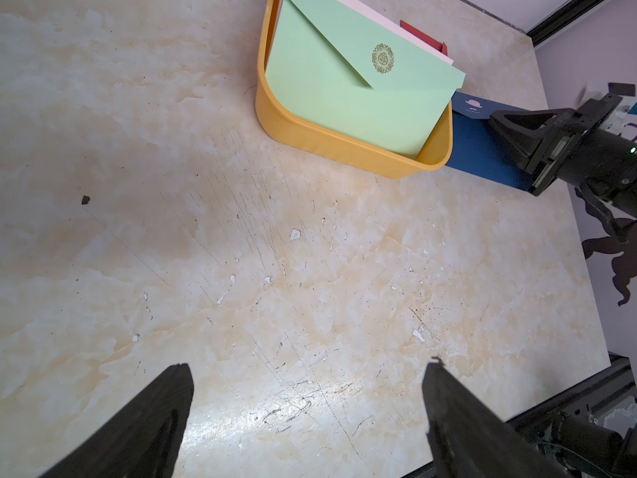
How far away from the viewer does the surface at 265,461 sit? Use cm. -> 25.1 cm
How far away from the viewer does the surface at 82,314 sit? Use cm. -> 20.0 cm
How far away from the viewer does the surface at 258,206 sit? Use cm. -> 28.1 cm
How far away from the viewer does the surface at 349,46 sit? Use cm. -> 26.2 cm
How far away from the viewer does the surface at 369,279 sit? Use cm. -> 33.6 cm
